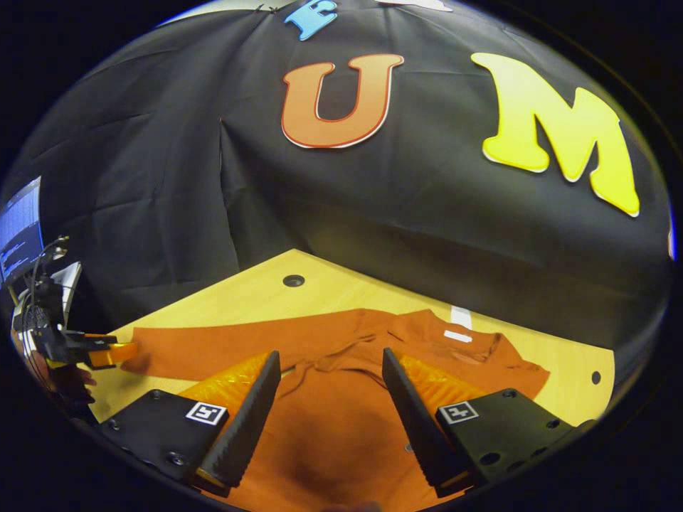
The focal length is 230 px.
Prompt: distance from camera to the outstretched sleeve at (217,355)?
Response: 30.8 centimetres

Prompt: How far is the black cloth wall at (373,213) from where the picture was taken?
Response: 45.8 centimetres

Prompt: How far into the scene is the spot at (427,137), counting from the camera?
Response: 32.9 centimetres

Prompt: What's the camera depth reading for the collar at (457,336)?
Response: 37.4 centimetres

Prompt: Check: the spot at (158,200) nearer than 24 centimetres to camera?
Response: No

